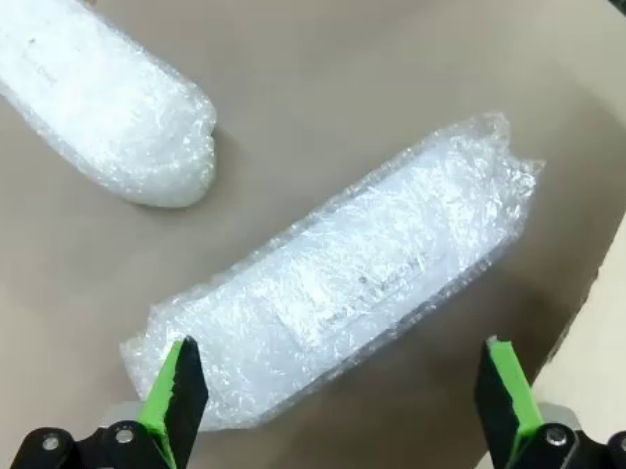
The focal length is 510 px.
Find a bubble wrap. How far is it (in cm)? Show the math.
Pixel: (356, 272)
Edges: (302, 219), (380, 344)
Size in the image = sqrt((380 - 302)**2 + (344 - 219)**2) = 147 px
Actual size ~ 5.4 cm
Depth = focal length * actual size / size in the image = 510 * 5.4 / 147 = 18.7 cm
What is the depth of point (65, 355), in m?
0.233
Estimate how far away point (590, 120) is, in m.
0.285
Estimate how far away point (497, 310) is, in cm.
25.8
